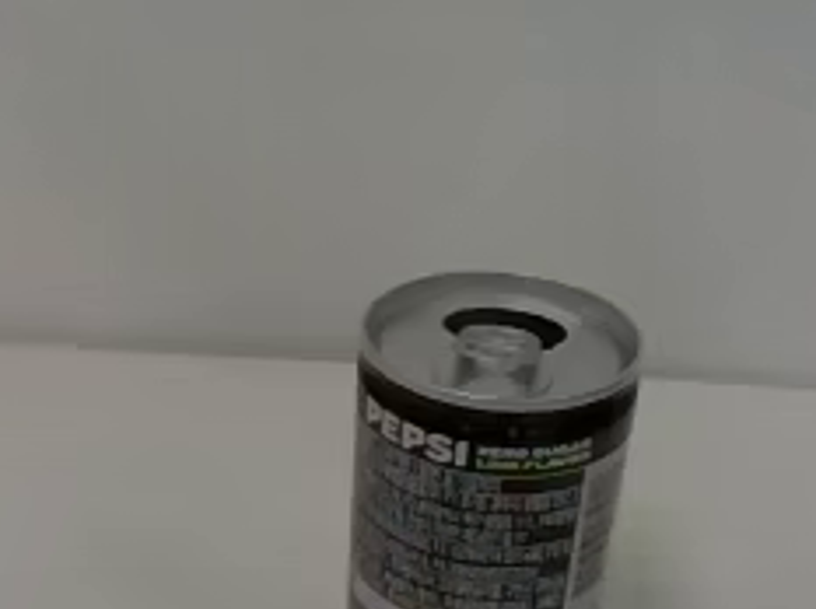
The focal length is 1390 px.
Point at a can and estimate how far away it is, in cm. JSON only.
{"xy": [488, 446], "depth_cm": 24.8}
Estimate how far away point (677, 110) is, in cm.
40.9
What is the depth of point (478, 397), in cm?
24.5
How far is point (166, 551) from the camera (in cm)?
37.5
